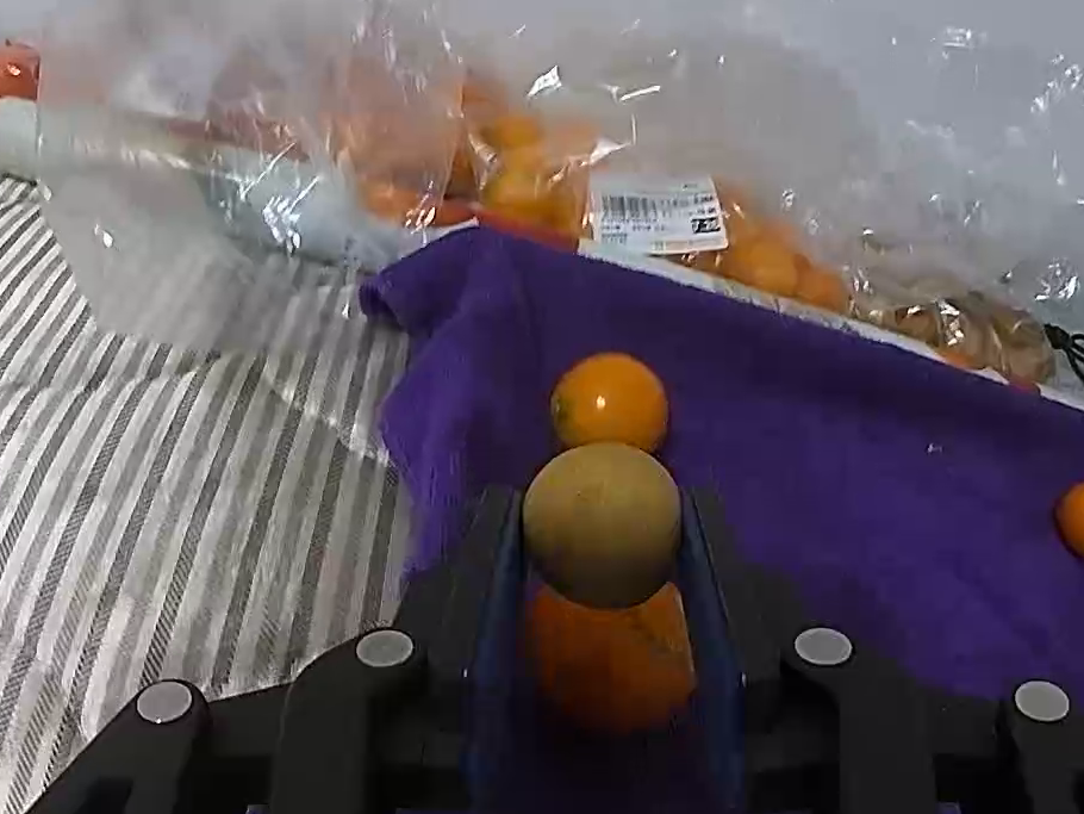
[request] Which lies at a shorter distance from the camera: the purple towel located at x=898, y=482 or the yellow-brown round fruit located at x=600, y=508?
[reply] the yellow-brown round fruit
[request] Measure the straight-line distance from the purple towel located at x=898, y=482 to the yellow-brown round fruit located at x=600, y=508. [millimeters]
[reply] 196 millimeters
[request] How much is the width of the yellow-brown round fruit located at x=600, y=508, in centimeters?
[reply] 2.4 centimeters
